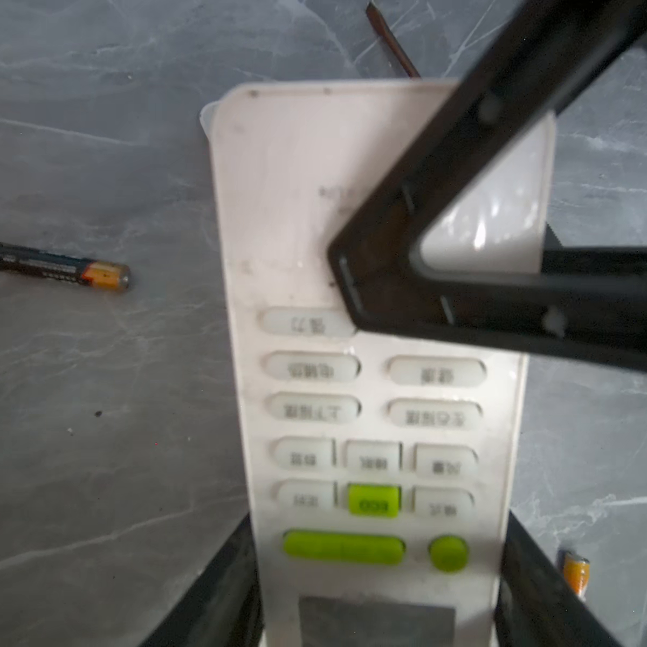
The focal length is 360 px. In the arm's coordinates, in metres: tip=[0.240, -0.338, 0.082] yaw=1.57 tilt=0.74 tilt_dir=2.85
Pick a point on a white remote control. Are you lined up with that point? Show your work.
White remote control: at (378, 421)
Where the gripper would land if lowered vertically: (375, 527)
Offset right in the image ~ -0.008 m
Offset up in the image ~ 0.026 m
Image right, in the arm's axes = (cos(yaw), sin(yaw)) = (cos(1.57), sin(1.57)) = (0.001, 1.000)
Image up, in the arm's axes = (-sin(yaw), cos(yaw)) = (-1.000, 0.001)
Move = offset right * image right + offset up * image up = -0.008 * (0.001, 1.000) + 0.026 * (-1.000, 0.001) = (-0.026, -0.008) m
Target = tip + move = (0.240, -0.338) + (-0.026, -0.008) = (0.214, -0.346) m
Distance to move = sqrt((-0.026)**2 + (-0.008)**2) = 0.027 m
Lined up (within 0.02 m)? 0.027 >= 0.02, so no
